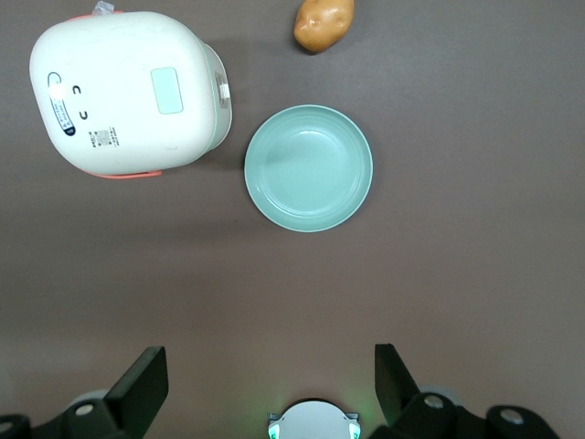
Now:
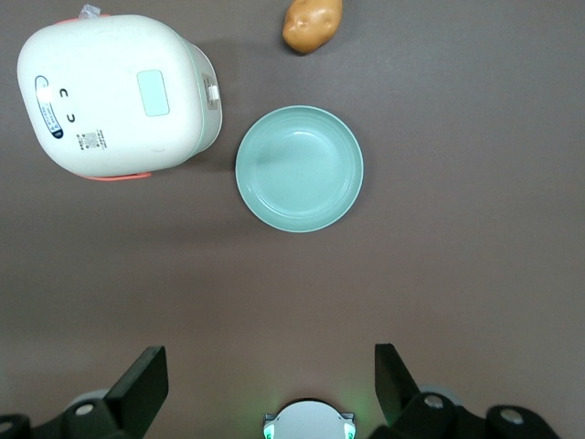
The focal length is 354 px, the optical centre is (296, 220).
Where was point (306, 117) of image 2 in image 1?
[316, 116]
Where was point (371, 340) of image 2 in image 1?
[374, 340]
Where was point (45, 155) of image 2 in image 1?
[55, 153]
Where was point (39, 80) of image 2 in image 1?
[52, 76]
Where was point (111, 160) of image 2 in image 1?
[122, 158]
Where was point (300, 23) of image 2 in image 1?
[312, 22]
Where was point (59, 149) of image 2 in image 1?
[71, 146]
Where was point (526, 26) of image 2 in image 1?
[537, 28]
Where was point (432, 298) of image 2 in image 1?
[439, 299]
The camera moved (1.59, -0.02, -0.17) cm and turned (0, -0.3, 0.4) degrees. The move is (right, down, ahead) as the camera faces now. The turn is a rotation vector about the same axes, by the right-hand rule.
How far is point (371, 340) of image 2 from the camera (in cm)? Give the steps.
Match in image 1: (374, 340)
Lens distortion: small
Without the rotation = (374, 340) rotated by (0, 0.3, -0.4) degrees = (377, 340)
Shift in x = 377 − 371 = 6 px, too small to triangulate
Depth by eye ≈ 65.7 cm
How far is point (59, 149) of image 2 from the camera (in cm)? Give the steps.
Match in image 1: (71, 146)
Lens distortion: small
Without the rotation = (71, 146) rotated by (0, 0.3, -0.4) degrees = (73, 148)
Shift in x = 73 − 59 = 14 px
Pixels from centre = 73 − 296 = -223 px
Depth = (focal length × move right − pixels from centre × move ahead) / shift = (354 × 1.59 − (-223) × (-0.17)) / 14 = (562.86 − 37.91) / 14 = 524.95 / 14 = 37.5 cm
